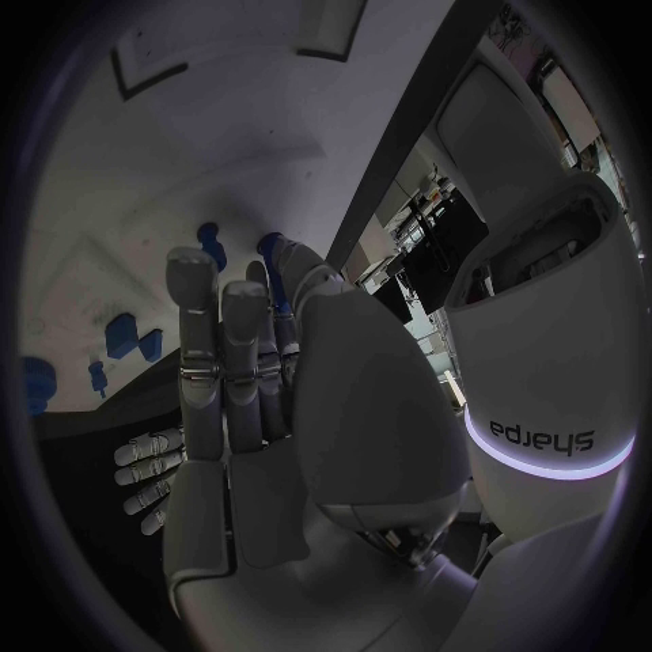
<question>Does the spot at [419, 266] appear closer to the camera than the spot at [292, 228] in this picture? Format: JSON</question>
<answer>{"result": false}</answer>
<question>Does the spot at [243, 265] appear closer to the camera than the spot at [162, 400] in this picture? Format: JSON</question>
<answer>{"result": true}</answer>
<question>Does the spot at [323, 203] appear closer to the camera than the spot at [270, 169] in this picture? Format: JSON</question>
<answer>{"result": false}</answer>
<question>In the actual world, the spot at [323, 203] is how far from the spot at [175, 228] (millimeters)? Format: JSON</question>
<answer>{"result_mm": 104}</answer>
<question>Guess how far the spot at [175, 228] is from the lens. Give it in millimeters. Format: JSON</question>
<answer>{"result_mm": 69}</answer>
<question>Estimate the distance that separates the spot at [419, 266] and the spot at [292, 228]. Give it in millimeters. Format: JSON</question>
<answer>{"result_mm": 1192}</answer>
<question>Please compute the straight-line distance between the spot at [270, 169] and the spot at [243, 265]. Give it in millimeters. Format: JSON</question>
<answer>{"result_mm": 72}</answer>
